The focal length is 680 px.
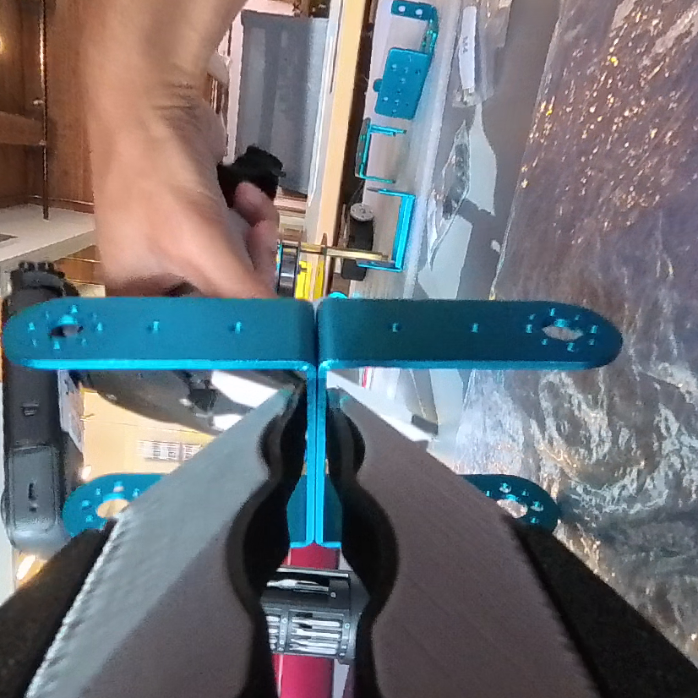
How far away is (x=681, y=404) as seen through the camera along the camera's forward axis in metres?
0.14

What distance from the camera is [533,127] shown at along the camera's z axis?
0.24m

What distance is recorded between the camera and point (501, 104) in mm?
284

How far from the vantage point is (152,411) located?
1.062 ft

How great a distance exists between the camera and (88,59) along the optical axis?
29.6 centimetres

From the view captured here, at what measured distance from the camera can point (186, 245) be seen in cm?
29.4

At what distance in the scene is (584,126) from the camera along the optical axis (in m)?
0.20

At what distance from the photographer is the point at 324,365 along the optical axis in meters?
0.14

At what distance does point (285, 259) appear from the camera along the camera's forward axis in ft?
1.78

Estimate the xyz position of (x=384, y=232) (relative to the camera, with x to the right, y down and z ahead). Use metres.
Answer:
(0.024, -0.079, 0.518)
